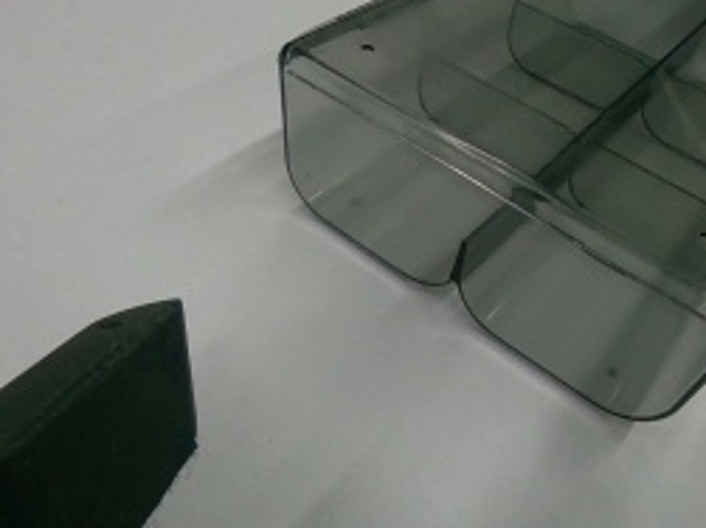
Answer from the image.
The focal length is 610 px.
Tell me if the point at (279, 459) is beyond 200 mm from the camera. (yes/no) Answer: No
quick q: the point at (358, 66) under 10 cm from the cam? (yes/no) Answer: No
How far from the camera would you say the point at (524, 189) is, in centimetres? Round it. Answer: Approximately 12 cm
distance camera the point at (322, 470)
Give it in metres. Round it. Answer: Approximately 0.14 m
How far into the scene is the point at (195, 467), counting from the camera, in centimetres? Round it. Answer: Approximately 14 cm
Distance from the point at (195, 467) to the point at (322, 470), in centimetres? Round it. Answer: Approximately 3 cm
